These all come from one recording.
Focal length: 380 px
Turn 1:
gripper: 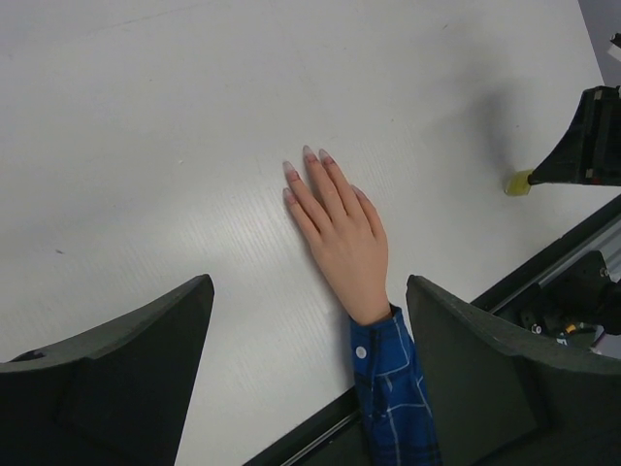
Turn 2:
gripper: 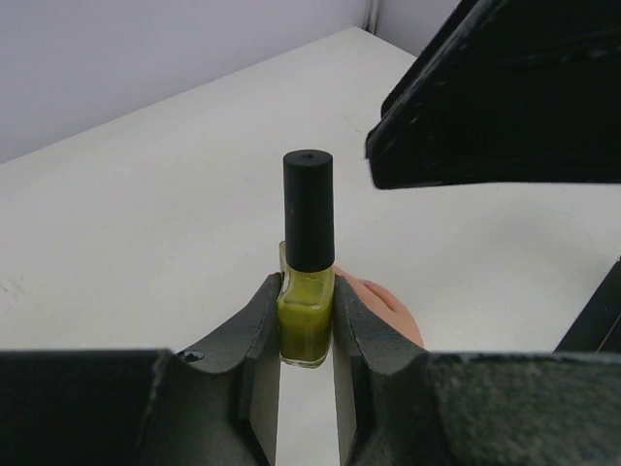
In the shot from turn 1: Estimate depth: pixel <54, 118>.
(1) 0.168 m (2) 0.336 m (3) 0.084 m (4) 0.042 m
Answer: 2
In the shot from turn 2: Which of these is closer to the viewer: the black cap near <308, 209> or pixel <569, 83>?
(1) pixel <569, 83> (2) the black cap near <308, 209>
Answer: 1
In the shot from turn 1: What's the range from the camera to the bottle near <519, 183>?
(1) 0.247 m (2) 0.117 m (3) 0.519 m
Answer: 3
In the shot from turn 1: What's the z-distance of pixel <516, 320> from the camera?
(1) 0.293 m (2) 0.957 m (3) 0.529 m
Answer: 3
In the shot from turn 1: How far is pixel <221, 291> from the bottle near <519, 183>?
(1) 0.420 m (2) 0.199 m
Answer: 1
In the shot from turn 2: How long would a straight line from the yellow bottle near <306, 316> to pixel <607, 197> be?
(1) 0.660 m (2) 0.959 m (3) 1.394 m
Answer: 1
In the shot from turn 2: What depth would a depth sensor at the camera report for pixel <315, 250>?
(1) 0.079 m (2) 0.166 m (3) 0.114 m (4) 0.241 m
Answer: 3
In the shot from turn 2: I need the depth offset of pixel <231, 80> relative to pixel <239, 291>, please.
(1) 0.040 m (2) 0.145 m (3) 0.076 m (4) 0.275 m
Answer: 4
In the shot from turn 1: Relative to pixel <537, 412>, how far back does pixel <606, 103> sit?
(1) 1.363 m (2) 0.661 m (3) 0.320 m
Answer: 3
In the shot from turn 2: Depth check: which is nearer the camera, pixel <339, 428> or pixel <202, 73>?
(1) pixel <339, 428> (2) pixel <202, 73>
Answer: 1
